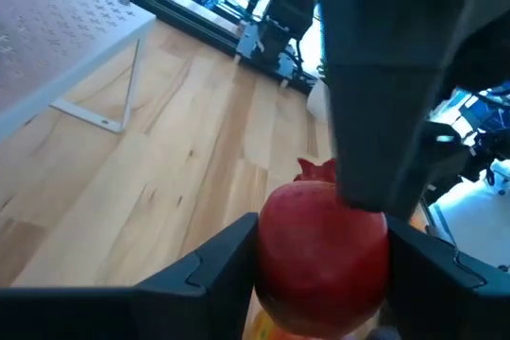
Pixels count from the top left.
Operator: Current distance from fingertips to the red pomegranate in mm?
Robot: 28
